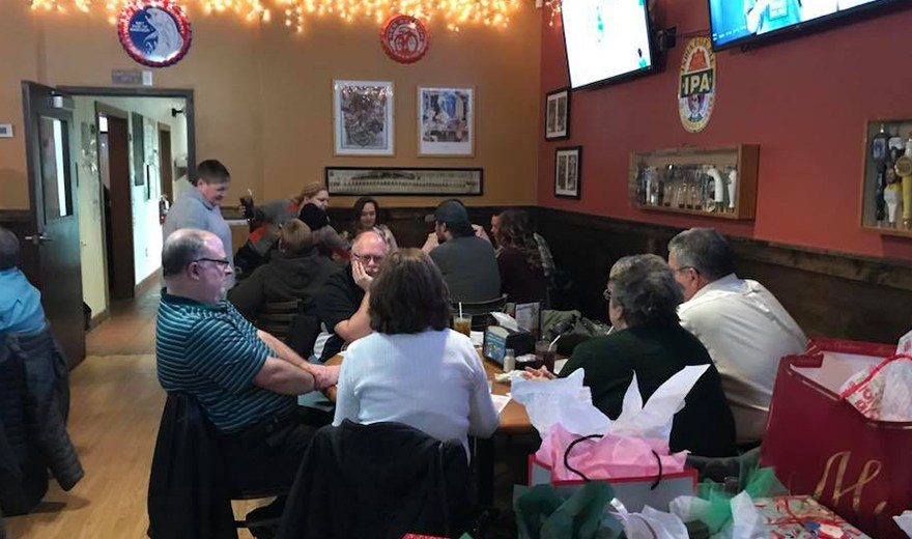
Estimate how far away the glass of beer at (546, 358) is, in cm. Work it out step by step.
Endpoints: (550, 341), (547, 370)
True size ≈ 10.9 cm
Size in pixels = √((550 − 547)² + (370 − 341)²) = 29 px
Focal length ≈ 780 px
Depth = focal length × true size ÷ size in pixels = 780 × 10.9 ÷ 29 = 293.2 cm
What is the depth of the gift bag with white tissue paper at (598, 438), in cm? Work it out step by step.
Endpoints: (511, 383), (696, 383)
True size ≈ 30.2 cm
Size in pixels = 696 − 511 = 185 px
Depth = focal length × true size ÷ size in pixels = 780 × 30.2 ÷ 185 = 127.3 cm
